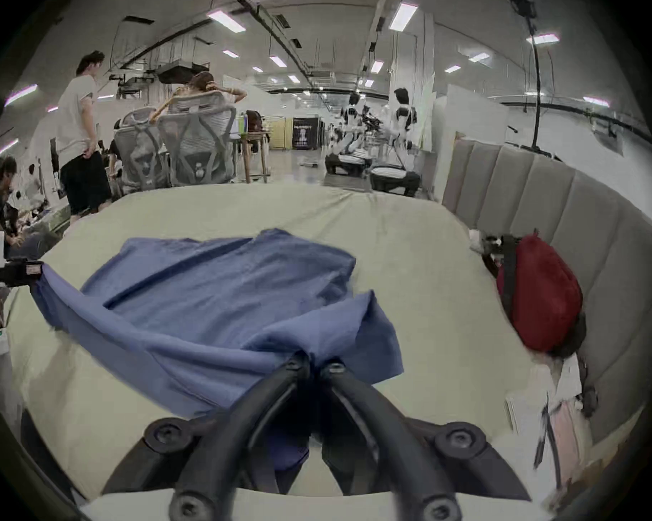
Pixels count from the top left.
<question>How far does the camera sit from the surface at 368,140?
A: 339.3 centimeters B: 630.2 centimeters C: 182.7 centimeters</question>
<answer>A</answer>
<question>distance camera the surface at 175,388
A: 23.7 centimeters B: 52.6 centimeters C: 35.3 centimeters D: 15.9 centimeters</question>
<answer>D</answer>
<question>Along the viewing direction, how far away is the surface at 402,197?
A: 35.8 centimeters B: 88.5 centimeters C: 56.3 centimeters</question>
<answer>B</answer>
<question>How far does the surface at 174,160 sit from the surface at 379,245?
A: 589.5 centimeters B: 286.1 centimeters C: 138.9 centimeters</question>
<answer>C</answer>
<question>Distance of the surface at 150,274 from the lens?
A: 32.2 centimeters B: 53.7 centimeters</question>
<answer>A</answer>
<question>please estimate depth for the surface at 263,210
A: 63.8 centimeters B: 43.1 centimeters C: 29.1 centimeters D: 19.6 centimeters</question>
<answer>A</answer>
